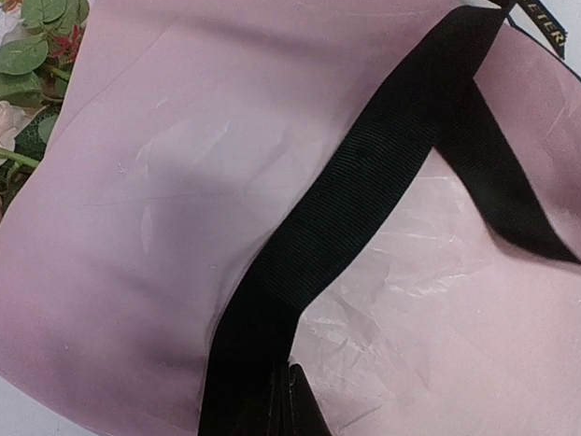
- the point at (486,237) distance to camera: 9.4 centimeters
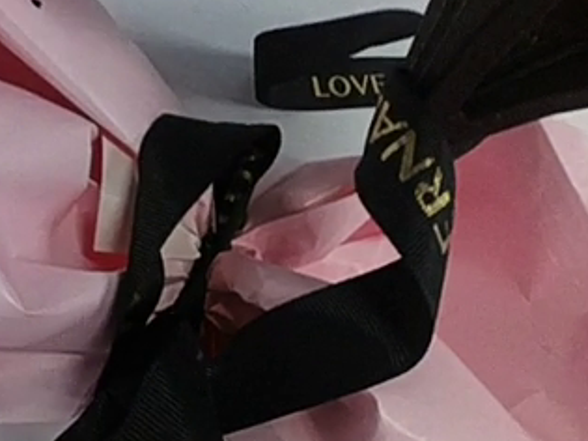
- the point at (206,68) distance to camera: 25.5 centimeters
